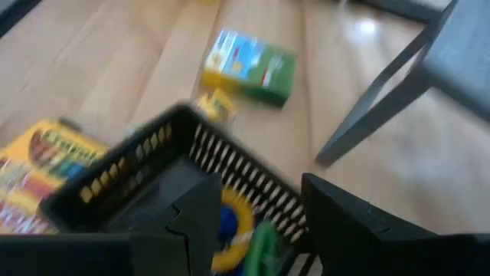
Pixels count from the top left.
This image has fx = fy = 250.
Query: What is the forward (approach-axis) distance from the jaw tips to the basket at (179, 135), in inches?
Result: 3.7 in
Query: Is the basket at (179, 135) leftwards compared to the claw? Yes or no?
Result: yes
